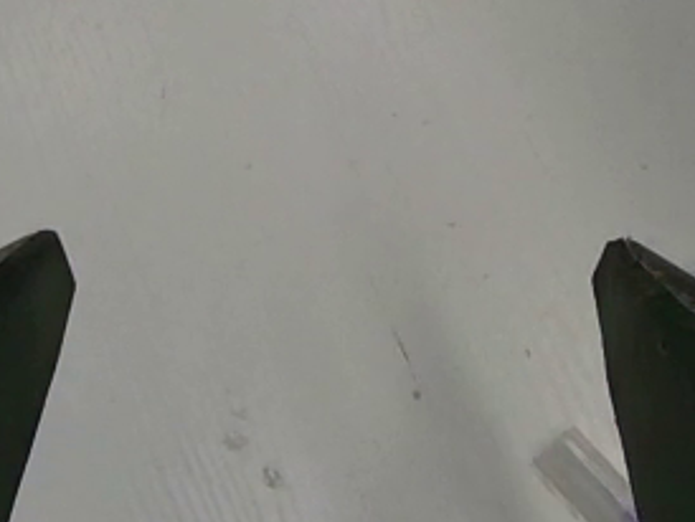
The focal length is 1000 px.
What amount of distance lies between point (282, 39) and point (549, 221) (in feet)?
0.35

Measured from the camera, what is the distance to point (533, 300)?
0.30 metres

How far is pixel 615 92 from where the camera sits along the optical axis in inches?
12.20

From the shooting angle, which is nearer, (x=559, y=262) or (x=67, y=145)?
(x=559, y=262)

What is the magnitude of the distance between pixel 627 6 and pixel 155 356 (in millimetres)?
187

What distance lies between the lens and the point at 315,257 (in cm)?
31.1

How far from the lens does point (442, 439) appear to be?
11.53 inches

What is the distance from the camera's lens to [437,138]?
12.39 inches

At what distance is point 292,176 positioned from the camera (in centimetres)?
31.8

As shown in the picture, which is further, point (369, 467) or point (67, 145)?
point (67, 145)

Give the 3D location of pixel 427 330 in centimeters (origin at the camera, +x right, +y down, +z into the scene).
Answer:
(2.4, 2.0, 30.1)

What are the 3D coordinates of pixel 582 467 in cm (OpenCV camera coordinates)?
(6.6, 5.8, 28.6)

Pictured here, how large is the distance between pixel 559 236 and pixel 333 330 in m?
0.07

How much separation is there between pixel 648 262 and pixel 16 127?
0.26m

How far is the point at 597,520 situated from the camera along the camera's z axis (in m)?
0.28

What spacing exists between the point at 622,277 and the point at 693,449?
34 mm

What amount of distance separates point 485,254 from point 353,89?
0.228 feet

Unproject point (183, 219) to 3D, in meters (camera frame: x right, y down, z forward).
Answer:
(-0.052, -0.014, 0.319)

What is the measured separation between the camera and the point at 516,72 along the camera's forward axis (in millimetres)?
316

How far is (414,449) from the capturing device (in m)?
0.29
